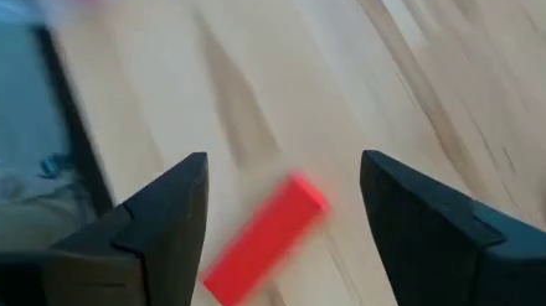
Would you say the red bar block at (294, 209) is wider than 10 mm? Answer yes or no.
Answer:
yes
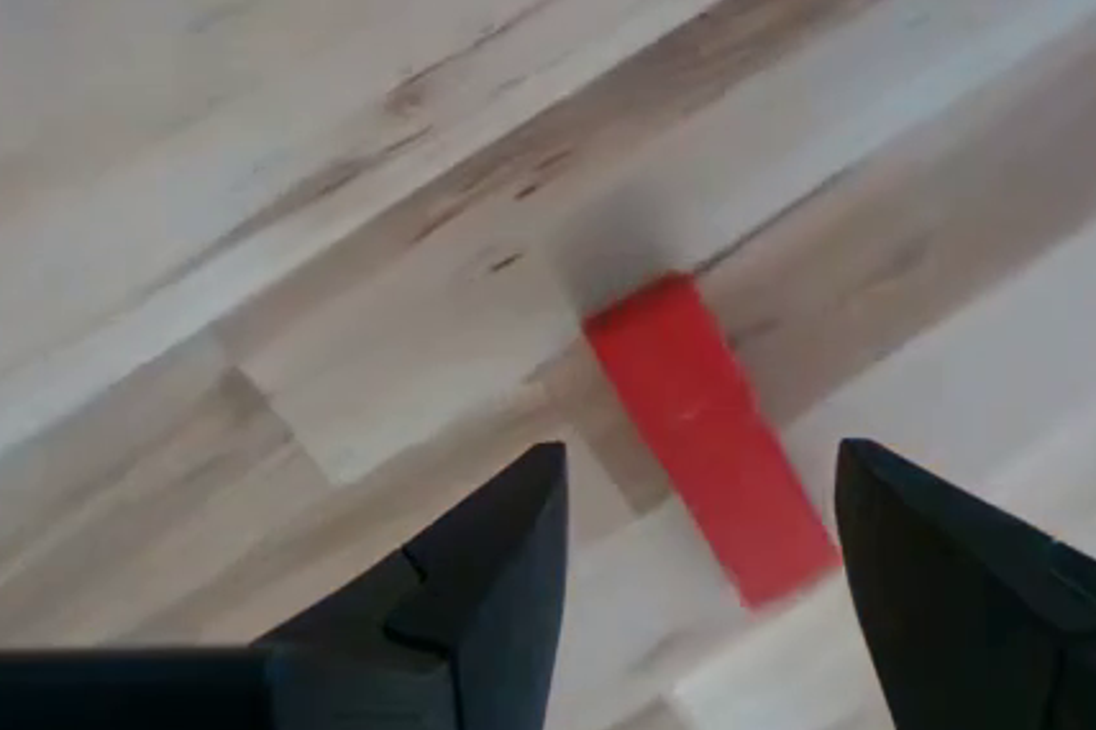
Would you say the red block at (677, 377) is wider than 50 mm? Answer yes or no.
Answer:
no
